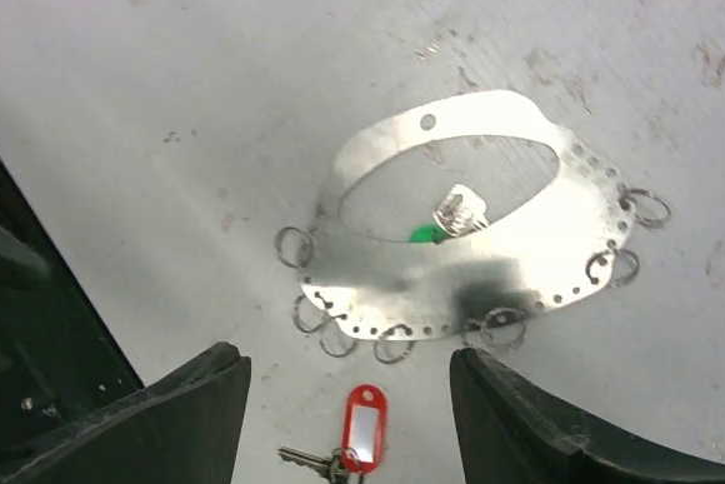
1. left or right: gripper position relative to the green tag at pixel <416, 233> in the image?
left
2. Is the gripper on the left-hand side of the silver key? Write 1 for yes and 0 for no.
1
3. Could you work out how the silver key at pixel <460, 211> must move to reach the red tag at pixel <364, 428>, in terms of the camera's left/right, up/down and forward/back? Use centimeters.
4.9 cm left, 11.7 cm down, 2.0 cm forward
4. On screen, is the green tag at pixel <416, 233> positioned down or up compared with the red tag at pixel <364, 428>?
up
